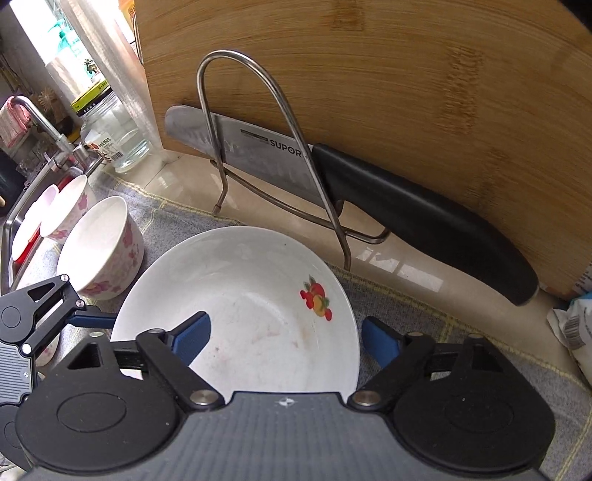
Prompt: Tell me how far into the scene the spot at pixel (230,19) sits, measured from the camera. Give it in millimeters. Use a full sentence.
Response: From where the picture was taken, the spot at pixel (230,19) is about 119mm away.

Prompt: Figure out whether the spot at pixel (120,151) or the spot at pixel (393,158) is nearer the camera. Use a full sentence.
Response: Looking at the spot at pixel (393,158) and the spot at pixel (120,151), what sits nearer the lens is the spot at pixel (393,158).

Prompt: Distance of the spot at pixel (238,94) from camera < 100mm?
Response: Nope

